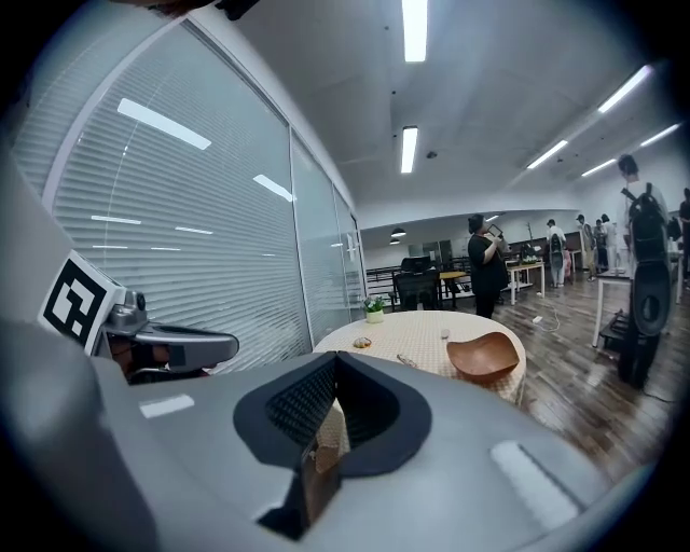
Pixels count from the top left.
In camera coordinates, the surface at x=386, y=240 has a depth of 5.4 metres.
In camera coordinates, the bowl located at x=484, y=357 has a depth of 0.4 metres.
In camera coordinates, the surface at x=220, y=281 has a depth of 0.5 metres.
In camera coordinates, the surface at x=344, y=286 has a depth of 2.0 metres.
